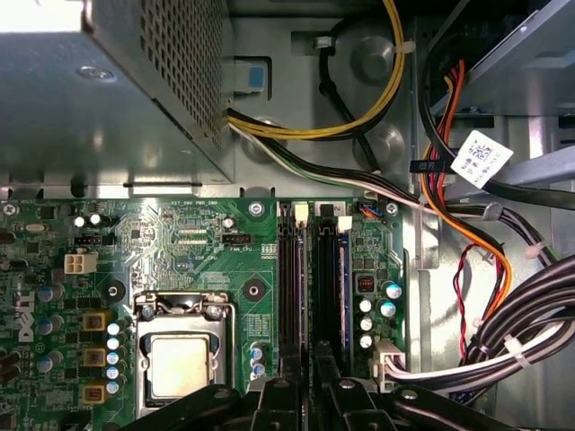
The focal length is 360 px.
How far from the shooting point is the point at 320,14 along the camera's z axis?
20.5 centimetres

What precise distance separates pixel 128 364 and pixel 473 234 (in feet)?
0.608

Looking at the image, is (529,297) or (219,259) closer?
(529,297)

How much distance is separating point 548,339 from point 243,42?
20.4 cm

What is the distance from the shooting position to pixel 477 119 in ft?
0.653

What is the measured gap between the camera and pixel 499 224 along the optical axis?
0.671 ft

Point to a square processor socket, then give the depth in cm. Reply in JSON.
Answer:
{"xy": [180, 364], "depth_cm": 18.1}

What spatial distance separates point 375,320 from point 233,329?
73 millimetres

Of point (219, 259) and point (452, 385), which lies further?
point (219, 259)

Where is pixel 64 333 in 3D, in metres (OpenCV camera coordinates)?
(-0.117, 0.060, 0.186)

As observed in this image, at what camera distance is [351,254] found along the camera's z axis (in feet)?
0.613

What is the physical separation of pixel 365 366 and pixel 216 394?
0.320ft

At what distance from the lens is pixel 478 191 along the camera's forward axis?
0.479 feet

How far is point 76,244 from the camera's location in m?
0.182

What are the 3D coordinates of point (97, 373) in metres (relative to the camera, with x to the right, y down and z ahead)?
(-0.098, 0.081, 0.184)

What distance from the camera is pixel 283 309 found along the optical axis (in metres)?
0.183

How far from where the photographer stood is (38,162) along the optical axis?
14.2 cm

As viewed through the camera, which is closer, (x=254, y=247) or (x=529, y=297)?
(x=529, y=297)
